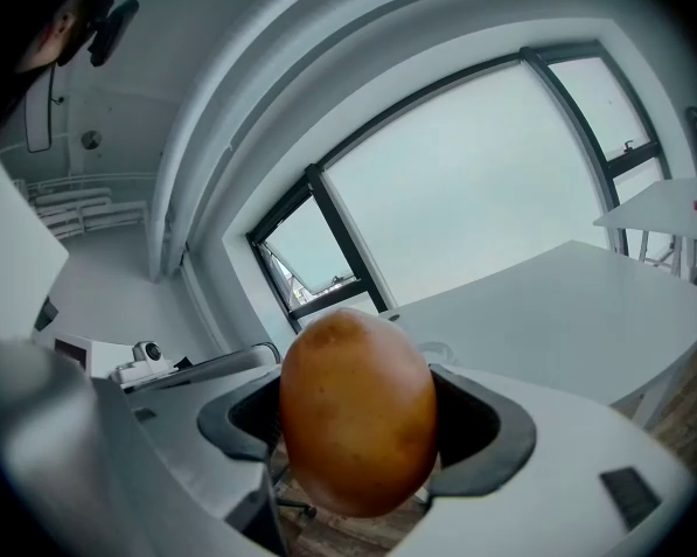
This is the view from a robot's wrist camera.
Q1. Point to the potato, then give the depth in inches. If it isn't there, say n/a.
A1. <357, 410>, 2.5 in

